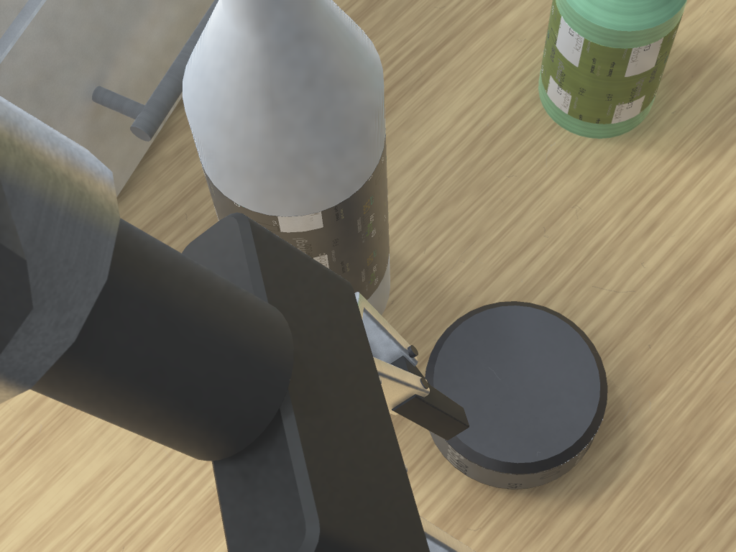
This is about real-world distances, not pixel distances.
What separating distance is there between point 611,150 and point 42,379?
430 mm

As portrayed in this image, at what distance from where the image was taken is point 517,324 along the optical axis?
0.586 m

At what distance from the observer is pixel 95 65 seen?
57.3 cm

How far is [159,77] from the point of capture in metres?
0.641

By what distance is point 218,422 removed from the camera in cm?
32.9

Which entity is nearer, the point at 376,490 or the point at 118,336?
the point at 118,336

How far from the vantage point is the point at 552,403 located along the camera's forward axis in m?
0.569

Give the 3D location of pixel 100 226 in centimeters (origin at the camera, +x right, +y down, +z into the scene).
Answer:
(-6.1, -1.1, 28.2)

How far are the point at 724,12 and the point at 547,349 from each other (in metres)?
0.246

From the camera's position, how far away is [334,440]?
35.3 centimetres

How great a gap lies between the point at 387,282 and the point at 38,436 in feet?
0.611

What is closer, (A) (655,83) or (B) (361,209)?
(B) (361,209)

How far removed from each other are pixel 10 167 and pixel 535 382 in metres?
0.353

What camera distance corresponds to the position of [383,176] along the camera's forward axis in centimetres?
51.2

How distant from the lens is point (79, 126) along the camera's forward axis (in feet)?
1.911

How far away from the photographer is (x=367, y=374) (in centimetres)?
39.5

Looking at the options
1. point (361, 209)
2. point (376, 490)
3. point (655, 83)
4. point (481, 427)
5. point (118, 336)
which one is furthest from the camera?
point (655, 83)

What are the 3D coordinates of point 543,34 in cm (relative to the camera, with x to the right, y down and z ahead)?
(9.8, -13.5, 69.5)

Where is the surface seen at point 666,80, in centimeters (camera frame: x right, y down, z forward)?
(16.4, -10.7, 68.0)

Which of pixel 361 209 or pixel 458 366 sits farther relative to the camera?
pixel 458 366

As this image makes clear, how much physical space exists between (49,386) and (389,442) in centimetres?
11.8

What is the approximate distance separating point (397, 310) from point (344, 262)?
100 millimetres

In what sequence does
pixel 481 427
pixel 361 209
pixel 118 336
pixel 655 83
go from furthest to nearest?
pixel 655 83
pixel 481 427
pixel 361 209
pixel 118 336
